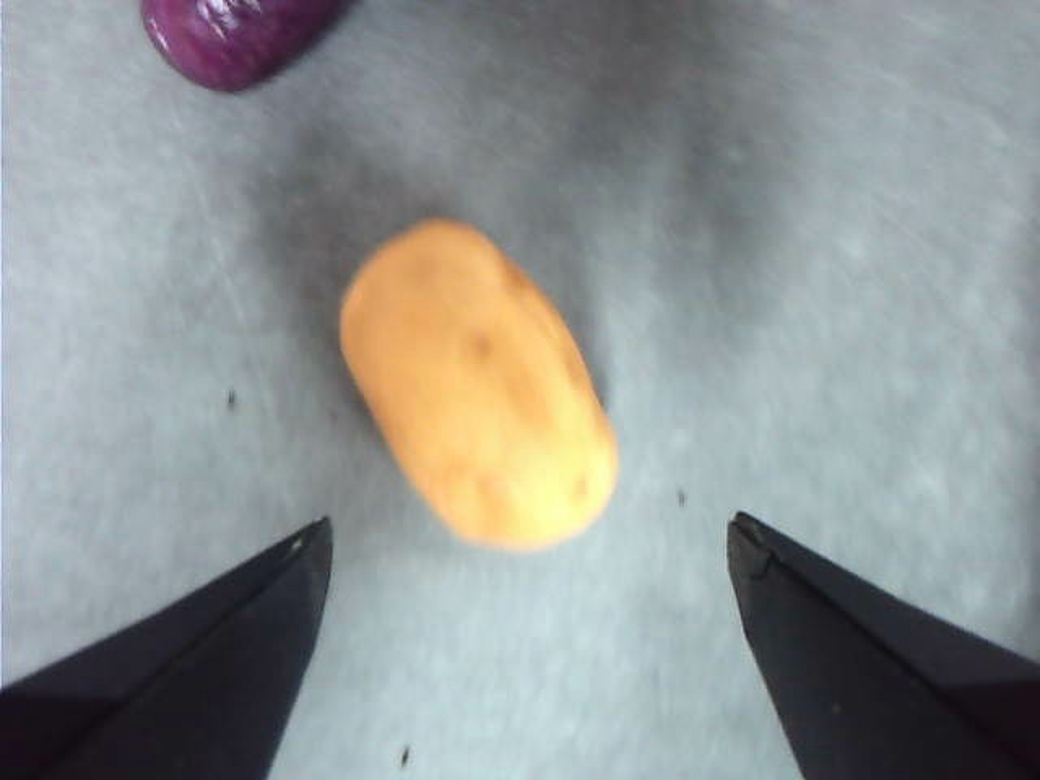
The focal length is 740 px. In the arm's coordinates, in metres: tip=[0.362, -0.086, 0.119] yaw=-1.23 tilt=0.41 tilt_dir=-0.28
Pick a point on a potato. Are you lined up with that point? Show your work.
Potato: at (480, 387)
Going straight down, the gripper lands at: (479, 492)
Gap right in the picture: about -0.001 m
Gap up in the picture: about 0.027 m
Picture right, in the arm's axes = (cos(yaw), sin(yaw)) = (cos(-1.23), sin(-1.23)) = (0.334, -0.942)
Picture up, in the arm's axes = (-sin(yaw), cos(yaw)) = (0.942, 0.334)
Move = gap right * picture right + gap up * picture up = -0.001 * (0.334, -0.942) + 0.027 * (0.942, 0.334) = (0.025, 0.010) m
Target = tip + move = (0.362, -0.086) + (0.025, 0.010) = (0.387, -0.076) m
Length of the move = sqrt(0.025^2 + 0.010^2) = 0.027 m
Lined up (within 0.02 m)? 0.027 >= 0.02, so no
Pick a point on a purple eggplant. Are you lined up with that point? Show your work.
Purple eggplant: at (238, 33)
Going straight down, the gripper lands at: (479, 492)
Gap right in the picture: about -0.058 m
Gap up in the picture: about 0.117 m
Picture right, in the arm's axes = (cos(yaw), sin(yaw)) = (cos(-1.23), sin(-1.23)) = (0.334, -0.942)
Picture up, in the arm's axes = (-sin(yaw), cos(yaw)) = (0.942, 0.334)
Move = gap right * picture right + gap up * picture up = -0.058 * (0.334, -0.942) + 0.117 * (0.942, 0.334) = (0.091, 0.094) m
Target = tip + move = (0.362, -0.086) + (0.091, 0.094) = (0.453, 0.008) m
Length of the move = sqrt(0.091^2 + 0.094^2) = 0.131 m
Lined up (within 0.02 m)? 0.131 >= 0.02, so no
